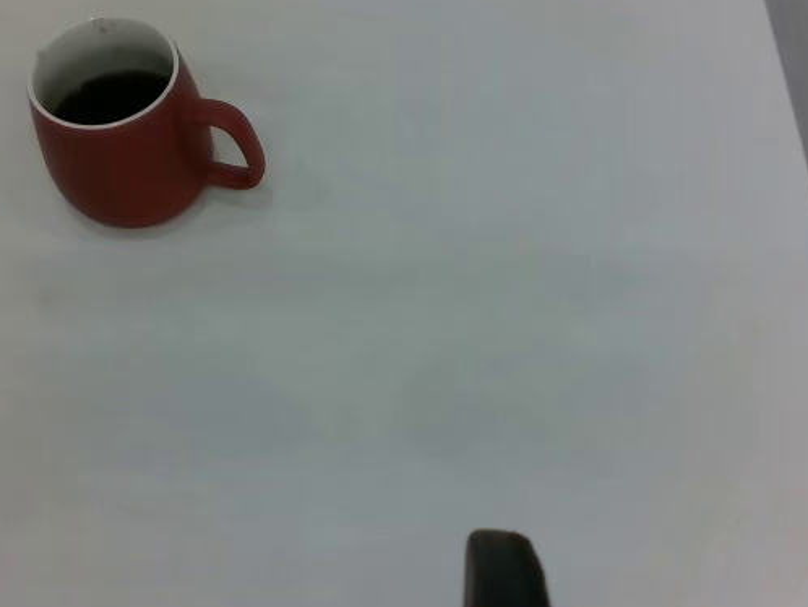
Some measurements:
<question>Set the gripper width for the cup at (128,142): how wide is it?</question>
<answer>9.2 centimetres</answer>
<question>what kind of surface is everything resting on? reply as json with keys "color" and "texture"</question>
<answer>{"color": "whitish grey", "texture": "smooth"}</answer>
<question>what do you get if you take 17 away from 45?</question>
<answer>that's 28</answer>
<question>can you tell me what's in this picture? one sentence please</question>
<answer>a red mug with a white inside and some dark liquid in it sits on a pale, smooth surface, with a dark gripper tip poking in at the bottom edge.</answer>
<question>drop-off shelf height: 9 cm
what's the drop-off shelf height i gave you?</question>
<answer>the drop-off shelf height is 9 cm.</answer>
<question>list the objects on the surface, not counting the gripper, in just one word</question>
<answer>mug</answer>
